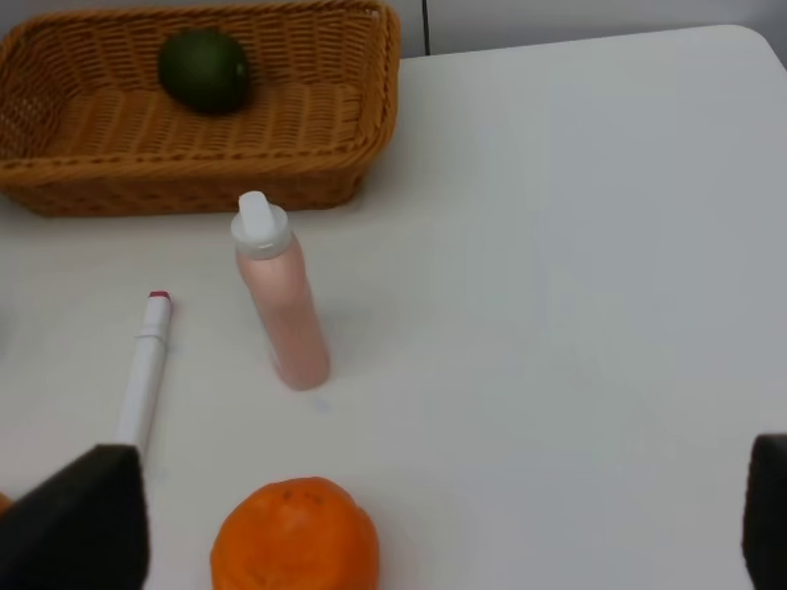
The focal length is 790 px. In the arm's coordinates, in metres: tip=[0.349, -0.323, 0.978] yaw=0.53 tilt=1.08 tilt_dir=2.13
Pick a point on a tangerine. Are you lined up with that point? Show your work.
Tangerine: pixel (297, 537)
Where the gripper would land if lowered vertically: below the image
Offset right in the image ≈ -0.070 m
Offset up in the image ≈ 0.078 m
Image right, in the arm's axes = (cos(yaw), sin(yaw)) = (cos(0.53), sin(0.53)) = (0.863, 0.506)
Image up, in the arm's axes = (-sin(yaw), cos(yaw)) = (-0.506, 0.863)
Move = offset right × image right + offset up × image up = -0.070 × (0.863, 0.506) + 0.078 × (-0.506, 0.863) = (-0.100, 0.032) m
Goal = tip + move = (0.349, -0.323) + (-0.100, 0.032) = (0.249, -0.291) m
Length of the move = √((-0.100)² + 0.032²) = 0.105 m
Lined up (within 0.02 m)? 0.105 ≥ 0.02, so no
